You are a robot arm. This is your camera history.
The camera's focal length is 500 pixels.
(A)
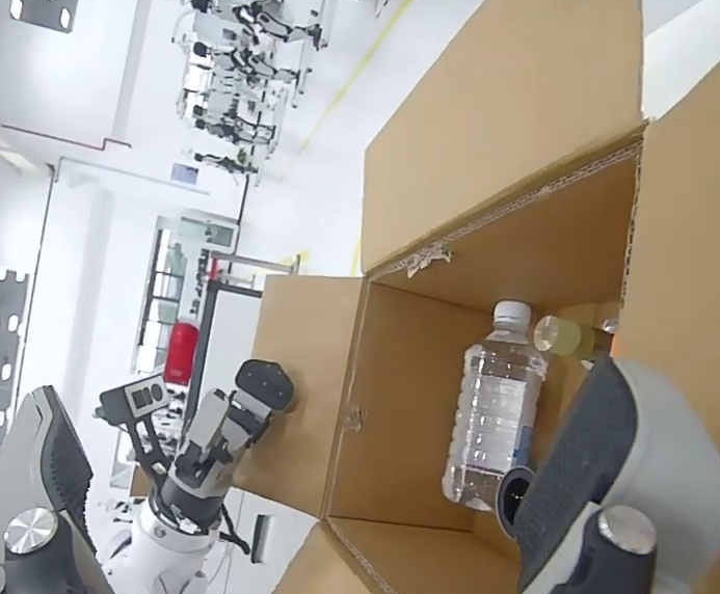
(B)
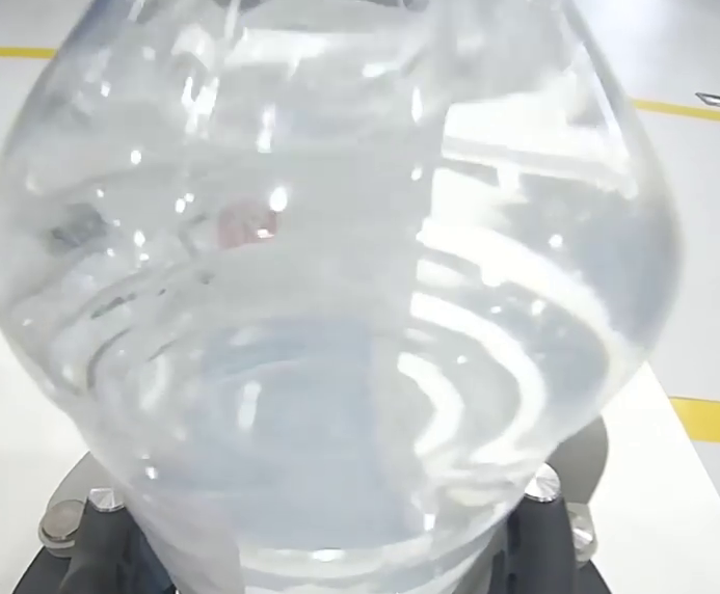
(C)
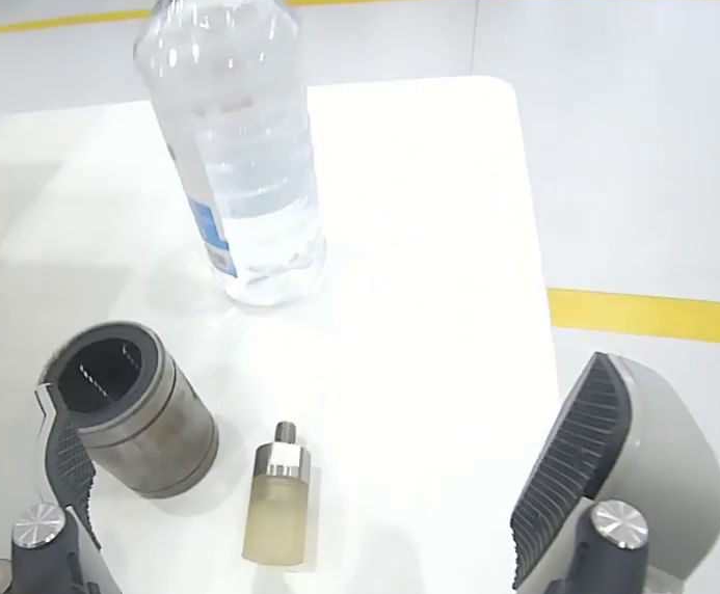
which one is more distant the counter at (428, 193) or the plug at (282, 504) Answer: the counter
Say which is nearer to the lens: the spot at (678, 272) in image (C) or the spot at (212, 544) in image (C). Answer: the spot at (212, 544) in image (C)
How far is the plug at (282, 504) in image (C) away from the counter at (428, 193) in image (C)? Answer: 22 cm
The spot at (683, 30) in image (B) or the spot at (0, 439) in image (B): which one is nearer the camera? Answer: the spot at (0, 439) in image (B)
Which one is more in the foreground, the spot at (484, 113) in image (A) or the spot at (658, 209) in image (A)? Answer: the spot at (658, 209) in image (A)
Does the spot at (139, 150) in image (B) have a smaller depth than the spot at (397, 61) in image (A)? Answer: yep
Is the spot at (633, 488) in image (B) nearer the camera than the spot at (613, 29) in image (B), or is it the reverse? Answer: the spot at (633, 488) in image (B)
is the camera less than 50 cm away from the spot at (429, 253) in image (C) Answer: yep
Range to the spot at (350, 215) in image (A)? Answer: 303 cm
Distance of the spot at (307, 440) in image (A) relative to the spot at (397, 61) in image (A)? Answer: 282 cm
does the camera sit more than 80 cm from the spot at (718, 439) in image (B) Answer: yep
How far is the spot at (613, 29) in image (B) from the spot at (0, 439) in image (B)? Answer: 307 cm
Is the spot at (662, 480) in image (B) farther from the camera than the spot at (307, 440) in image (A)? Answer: nope
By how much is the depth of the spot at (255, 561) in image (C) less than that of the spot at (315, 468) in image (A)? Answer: 26 cm
